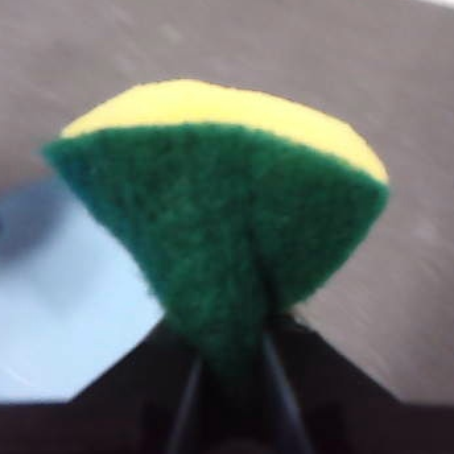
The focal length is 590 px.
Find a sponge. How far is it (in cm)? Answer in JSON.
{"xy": [239, 194], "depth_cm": 9.5}
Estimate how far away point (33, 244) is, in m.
0.48
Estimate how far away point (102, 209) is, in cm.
9.6
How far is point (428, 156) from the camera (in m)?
0.55
